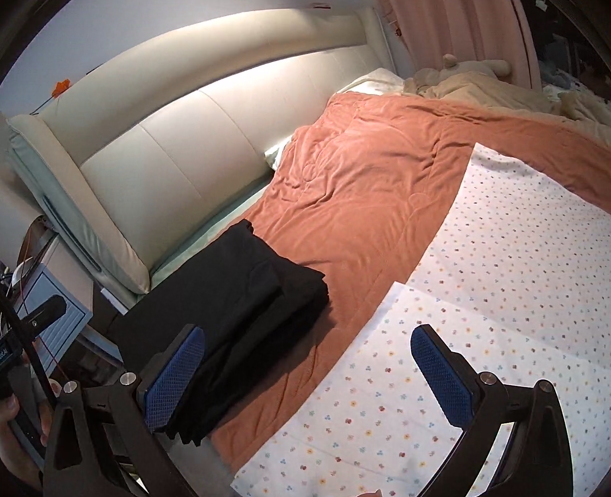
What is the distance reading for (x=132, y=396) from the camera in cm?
5.4

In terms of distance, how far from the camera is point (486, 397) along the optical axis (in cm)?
5.1

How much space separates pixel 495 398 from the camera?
0.049 metres

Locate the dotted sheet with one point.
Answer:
(488, 304)

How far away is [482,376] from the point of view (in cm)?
6.1

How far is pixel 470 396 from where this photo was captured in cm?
5.5

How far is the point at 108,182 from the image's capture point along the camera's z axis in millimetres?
673

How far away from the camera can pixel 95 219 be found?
0.647m

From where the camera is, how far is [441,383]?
2.94 inches
